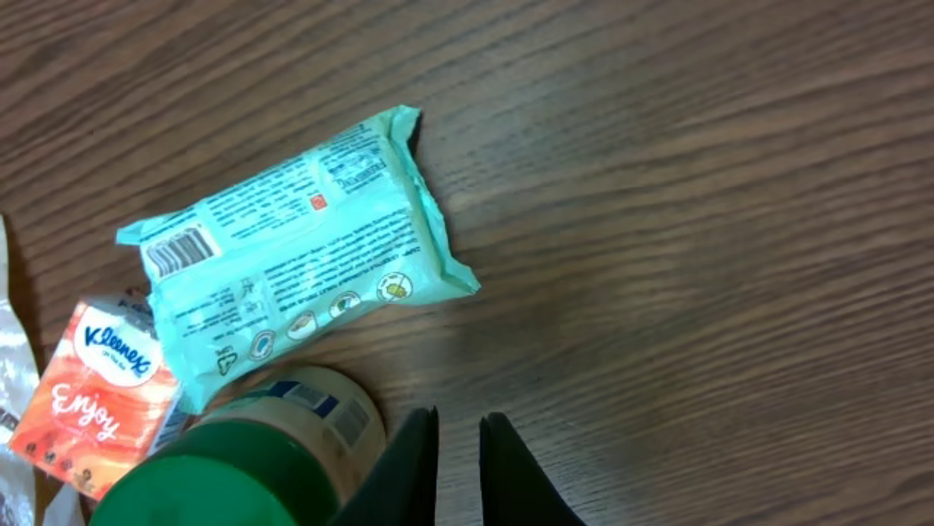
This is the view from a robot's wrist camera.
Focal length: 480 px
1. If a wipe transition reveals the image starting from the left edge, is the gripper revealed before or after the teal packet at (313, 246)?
after
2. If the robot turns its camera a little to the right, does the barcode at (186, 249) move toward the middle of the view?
no
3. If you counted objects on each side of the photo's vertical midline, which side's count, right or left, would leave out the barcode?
right
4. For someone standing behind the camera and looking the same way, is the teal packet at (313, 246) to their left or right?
left
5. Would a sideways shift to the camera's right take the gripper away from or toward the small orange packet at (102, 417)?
away from
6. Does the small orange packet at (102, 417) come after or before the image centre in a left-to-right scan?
before
